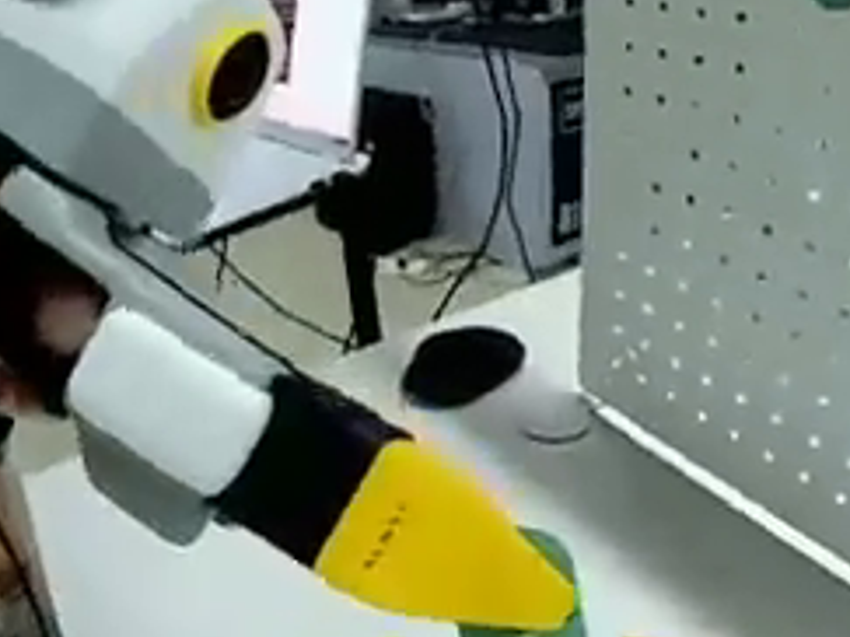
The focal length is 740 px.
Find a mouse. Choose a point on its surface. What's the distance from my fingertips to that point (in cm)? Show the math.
Where the fingertips would meet: at (567, 602), depth ≈ 12.8 cm
Mouse: at (456, 365), depth ≈ 56.7 cm
Ahead = object depth − fingertip depth = 56.7 − 12.8 = 43.9 cm
Right of the fingertips ≈ -4.9 cm
Down from the fingertips ≈ -0.5 cm
Straight-line distance = √(ahead² + right² + down²) = √(43.9² + (-4.9)² + (-0.5)²) = 44.2 cm
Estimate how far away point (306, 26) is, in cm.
70.5
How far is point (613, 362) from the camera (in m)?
0.494
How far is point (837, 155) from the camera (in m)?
0.312
